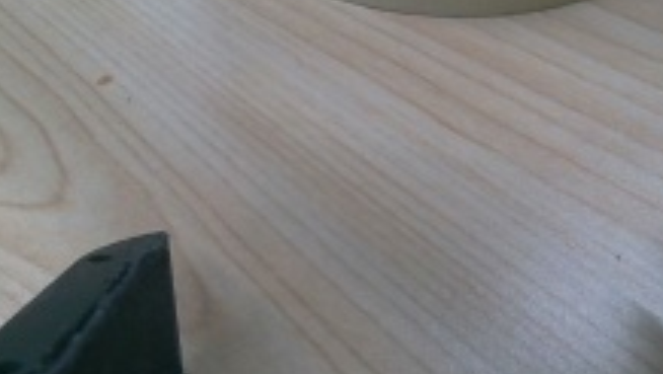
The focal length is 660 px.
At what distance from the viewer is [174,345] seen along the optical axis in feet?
0.322

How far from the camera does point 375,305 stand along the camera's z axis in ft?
0.346

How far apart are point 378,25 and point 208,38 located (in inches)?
1.37

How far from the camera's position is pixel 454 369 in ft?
0.325

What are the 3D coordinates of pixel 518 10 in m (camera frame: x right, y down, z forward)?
(0.039, -0.037, 0.136)

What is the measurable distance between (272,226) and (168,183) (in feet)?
0.069

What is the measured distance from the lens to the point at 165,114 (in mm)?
129

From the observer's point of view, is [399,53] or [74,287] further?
[399,53]

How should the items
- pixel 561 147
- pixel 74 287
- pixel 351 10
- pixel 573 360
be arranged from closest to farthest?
pixel 74 287 < pixel 573 360 < pixel 561 147 < pixel 351 10

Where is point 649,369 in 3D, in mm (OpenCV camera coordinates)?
(49, 28, 97)

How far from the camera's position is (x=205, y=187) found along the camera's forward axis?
119 mm

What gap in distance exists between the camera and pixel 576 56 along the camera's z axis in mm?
131

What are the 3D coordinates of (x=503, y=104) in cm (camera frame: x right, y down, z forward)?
(3.3, -1.6, 12.5)

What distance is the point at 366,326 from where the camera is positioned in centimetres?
10.4

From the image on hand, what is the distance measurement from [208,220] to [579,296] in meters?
0.064

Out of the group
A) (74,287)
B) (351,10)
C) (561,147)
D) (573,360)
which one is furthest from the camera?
(351,10)

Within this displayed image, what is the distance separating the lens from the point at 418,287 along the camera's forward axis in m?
0.107

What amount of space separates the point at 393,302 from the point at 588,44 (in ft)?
0.226

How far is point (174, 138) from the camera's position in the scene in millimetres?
126

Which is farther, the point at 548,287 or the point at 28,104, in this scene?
the point at 28,104

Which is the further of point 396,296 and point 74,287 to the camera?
point 396,296

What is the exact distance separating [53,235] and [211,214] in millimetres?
27

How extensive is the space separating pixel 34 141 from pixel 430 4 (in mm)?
81
